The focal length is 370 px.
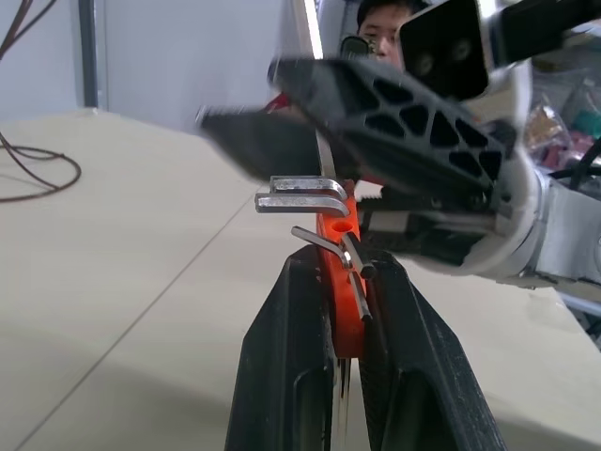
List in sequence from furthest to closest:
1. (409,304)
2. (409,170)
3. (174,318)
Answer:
(174,318) → (409,170) → (409,304)

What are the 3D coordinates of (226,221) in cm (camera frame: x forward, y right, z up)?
(41.1, -8.1, 0.8)

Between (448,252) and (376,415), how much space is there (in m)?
0.083

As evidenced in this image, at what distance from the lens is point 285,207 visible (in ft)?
0.282

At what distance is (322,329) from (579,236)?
17.3cm

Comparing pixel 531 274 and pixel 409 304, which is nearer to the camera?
pixel 409 304

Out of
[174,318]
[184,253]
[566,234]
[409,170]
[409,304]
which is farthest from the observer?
[184,253]

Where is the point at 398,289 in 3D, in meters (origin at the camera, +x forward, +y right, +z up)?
(0.073, 0.019, -0.012)

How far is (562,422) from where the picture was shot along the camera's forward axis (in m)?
0.253

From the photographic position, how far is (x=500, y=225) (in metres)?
0.130

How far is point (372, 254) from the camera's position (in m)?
0.084

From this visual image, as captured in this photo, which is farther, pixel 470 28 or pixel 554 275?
pixel 554 275

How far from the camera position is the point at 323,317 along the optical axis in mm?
67

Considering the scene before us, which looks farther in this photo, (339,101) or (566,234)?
(566,234)

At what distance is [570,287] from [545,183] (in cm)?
5.8

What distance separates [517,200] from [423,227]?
0.035m

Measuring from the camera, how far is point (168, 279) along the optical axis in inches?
12.02

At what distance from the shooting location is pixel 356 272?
7.7 cm

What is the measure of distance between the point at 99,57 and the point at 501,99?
1000mm

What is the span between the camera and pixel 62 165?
453 mm

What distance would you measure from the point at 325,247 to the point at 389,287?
0.056ft

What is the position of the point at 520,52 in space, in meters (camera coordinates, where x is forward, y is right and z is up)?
(0.133, 0.080, 0.064)

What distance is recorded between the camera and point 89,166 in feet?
1.534
